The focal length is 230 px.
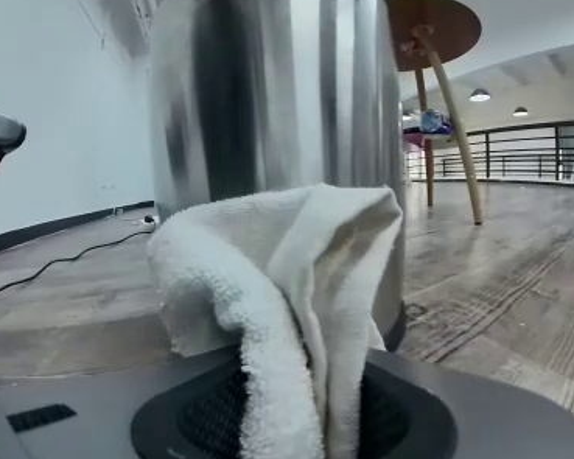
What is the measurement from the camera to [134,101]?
3207mm

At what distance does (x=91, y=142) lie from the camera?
195.8 cm

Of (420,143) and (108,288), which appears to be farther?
(420,143)

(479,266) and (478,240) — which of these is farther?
(478,240)

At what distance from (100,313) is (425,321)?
15.42 inches

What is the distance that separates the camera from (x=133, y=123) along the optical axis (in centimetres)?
320.8

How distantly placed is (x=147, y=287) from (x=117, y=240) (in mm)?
653

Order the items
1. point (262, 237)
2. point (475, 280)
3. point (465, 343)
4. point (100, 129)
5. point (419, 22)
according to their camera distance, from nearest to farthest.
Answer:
point (262, 237) < point (465, 343) < point (475, 280) < point (419, 22) < point (100, 129)

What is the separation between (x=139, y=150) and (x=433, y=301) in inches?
167.96

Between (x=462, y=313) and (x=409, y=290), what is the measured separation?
7.5 cm

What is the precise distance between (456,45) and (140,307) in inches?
49.65

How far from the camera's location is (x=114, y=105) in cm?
248.3

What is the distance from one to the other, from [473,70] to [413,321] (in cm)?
528.5

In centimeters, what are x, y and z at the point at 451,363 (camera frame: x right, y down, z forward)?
(12.4, 10.2, 14.2)

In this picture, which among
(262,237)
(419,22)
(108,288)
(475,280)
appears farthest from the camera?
(419,22)

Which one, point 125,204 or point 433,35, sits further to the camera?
point 125,204

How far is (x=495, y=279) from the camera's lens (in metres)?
0.251

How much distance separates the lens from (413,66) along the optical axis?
2.855 ft

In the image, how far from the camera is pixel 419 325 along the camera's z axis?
0.642 ft

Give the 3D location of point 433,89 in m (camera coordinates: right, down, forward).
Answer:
(3.151, -3.050, 4.140)

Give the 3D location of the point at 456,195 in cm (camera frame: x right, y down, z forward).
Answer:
(122.1, -24.8, 146.2)

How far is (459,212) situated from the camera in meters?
0.803

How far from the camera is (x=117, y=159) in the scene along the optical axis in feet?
8.693
